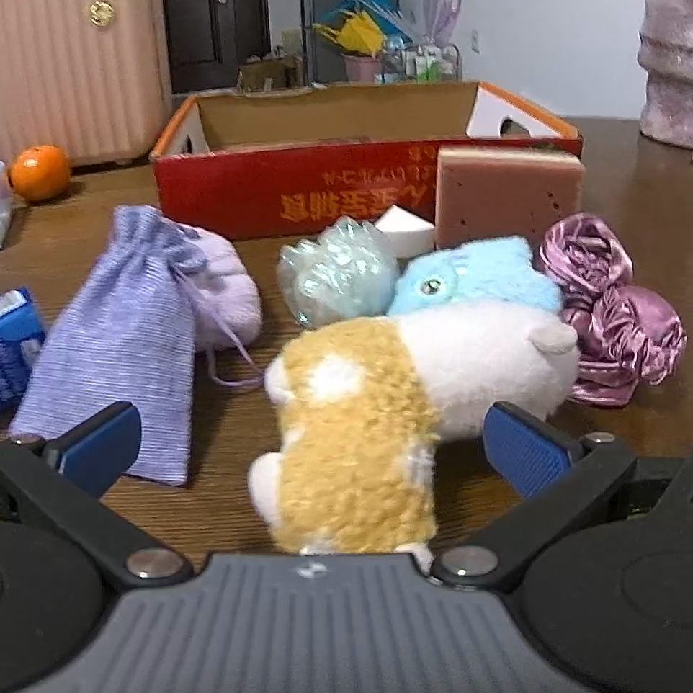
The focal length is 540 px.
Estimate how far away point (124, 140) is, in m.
0.55
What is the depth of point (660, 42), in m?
0.55
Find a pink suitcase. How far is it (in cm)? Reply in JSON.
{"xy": [55, 50], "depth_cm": 48.9}
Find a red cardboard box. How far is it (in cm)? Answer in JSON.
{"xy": [279, 163], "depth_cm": 36.8}
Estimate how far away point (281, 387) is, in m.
0.20
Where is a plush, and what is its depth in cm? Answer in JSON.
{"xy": [483, 268], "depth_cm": 25.5}
